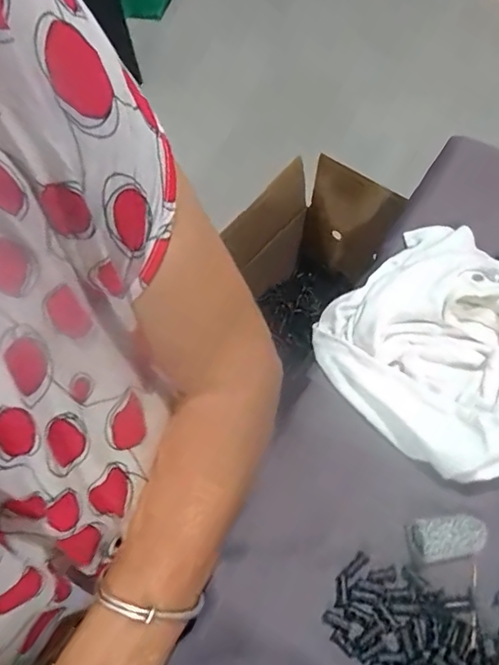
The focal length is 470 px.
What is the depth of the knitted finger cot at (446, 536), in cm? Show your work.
Opposite edges: (408, 544), (487, 531)
Physical size ~ 5.1 cm
Size in pixels = sqrt((487 - 408)**2 + (544 - 531)**2) = 80 px
Depth = focal length * physical size / size in pixels = 470 * 5.1 / 80 = 30.0 cm
